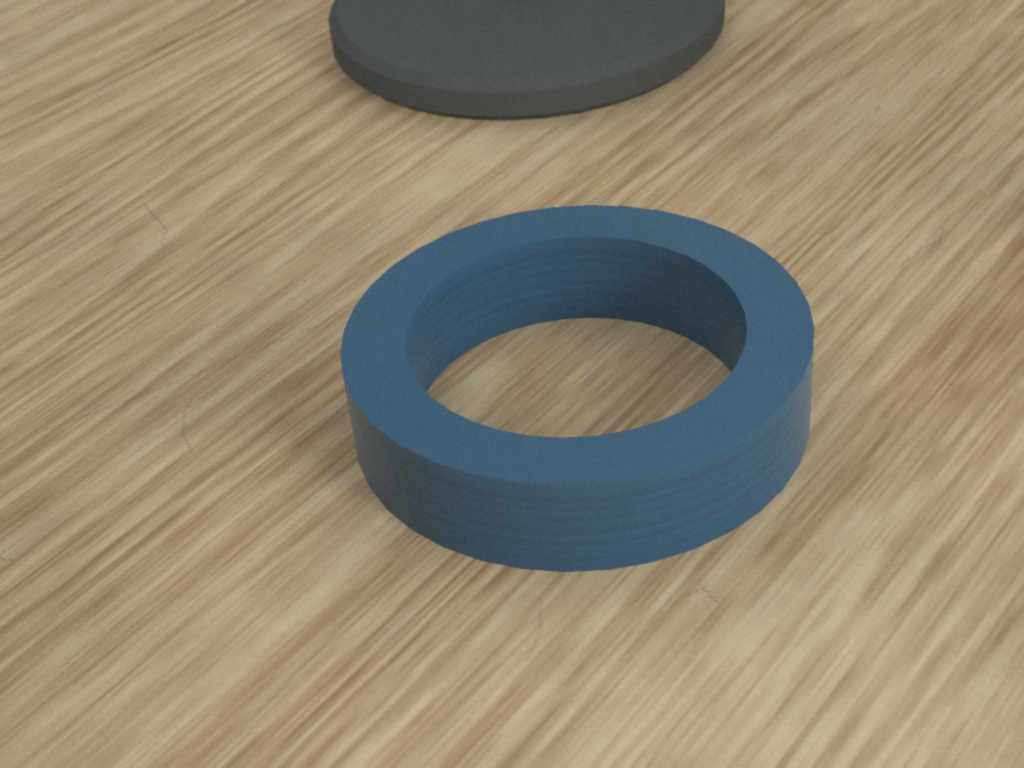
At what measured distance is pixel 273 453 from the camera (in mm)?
372

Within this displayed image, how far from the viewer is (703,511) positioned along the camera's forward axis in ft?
1.087

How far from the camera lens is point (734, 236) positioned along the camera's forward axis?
1.263ft

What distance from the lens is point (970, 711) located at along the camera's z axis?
297 millimetres

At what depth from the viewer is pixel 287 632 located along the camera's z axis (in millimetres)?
326

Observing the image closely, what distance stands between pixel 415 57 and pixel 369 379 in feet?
0.579

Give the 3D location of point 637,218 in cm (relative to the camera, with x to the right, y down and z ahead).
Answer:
(3.1, -4.0, 39.5)

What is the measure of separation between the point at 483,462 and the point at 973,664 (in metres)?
0.102

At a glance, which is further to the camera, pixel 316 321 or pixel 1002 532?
pixel 316 321

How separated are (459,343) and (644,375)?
4.6cm

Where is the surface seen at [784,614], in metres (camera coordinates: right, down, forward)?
(0.054, 0.045, 0.319)

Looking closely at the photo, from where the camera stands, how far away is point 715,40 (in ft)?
1.684

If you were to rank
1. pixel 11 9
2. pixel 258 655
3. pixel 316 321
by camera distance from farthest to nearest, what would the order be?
pixel 11 9
pixel 316 321
pixel 258 655

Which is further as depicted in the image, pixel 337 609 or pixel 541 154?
pixel 541 154

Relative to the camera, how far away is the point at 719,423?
1.083ft

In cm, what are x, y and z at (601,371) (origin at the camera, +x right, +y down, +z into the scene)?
(2.1, -0.3, 38.7)

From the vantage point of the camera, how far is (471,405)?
380 mm

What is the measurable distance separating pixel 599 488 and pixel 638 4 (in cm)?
24.2

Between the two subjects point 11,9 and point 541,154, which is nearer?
point 541,154

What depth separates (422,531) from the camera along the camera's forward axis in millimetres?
345

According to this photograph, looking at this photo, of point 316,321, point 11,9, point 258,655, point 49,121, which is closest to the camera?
point 258,655

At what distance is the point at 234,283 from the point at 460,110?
0.326 feet

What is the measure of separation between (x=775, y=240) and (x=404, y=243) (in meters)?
0.099
